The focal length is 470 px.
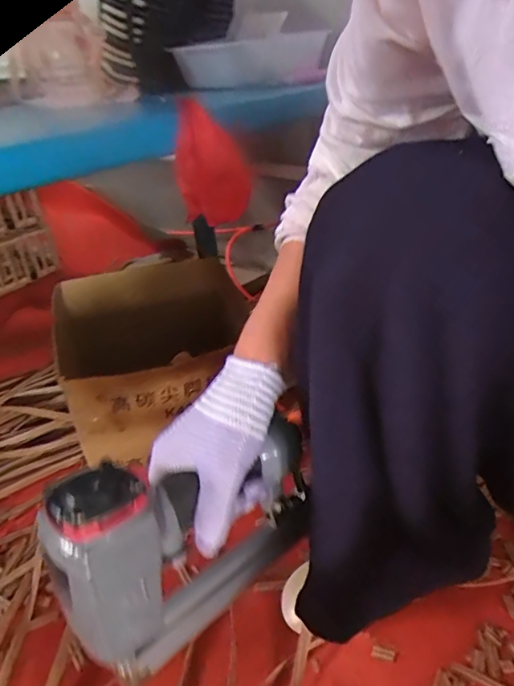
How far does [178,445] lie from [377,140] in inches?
10.14

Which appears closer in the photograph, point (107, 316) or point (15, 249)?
point (107, 316)

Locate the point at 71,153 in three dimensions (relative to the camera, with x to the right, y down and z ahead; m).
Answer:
(-0.234, -0.240, 0.592)

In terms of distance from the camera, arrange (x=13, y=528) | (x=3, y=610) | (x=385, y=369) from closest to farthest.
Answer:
(x=385, y=369), (x=3, y=610), (x=13, y=528)

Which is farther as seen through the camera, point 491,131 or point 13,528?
point 13,528

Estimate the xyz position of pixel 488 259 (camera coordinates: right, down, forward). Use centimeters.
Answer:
(12.5, -4.5, 25.3)

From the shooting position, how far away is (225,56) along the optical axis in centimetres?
73.4

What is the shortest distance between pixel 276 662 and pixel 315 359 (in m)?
0.416

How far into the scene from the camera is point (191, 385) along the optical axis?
0.611 meters

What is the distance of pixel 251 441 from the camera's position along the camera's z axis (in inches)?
12.82

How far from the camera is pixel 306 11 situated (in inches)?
32.41

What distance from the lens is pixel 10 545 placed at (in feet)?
2.166

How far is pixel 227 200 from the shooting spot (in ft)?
2.088

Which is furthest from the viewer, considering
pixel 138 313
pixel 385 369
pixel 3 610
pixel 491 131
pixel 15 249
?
pixel 15 249

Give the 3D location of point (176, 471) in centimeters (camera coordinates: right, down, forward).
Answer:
(-5.8, 9.1, 33.4)

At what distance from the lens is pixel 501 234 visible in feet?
0.821

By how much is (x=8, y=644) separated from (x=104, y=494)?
43.3cm

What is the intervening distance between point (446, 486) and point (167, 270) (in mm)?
682

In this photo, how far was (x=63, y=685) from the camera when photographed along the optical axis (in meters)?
0.483

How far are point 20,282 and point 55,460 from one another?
2.251 ft

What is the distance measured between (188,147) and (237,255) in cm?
58.5

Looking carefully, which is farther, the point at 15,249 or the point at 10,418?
the point at 15,249

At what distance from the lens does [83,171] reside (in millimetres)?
645
